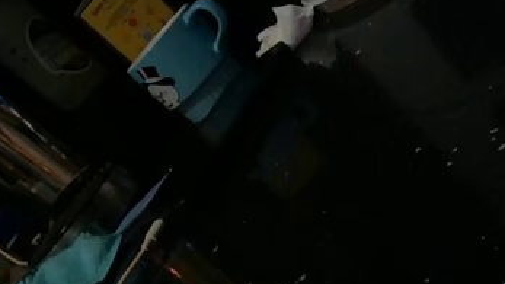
Can you work out the 3D position of the blue mug relative to the camera? Please use x right, y down, z forward and give the numbers in mm.
(-98, -150, 534)
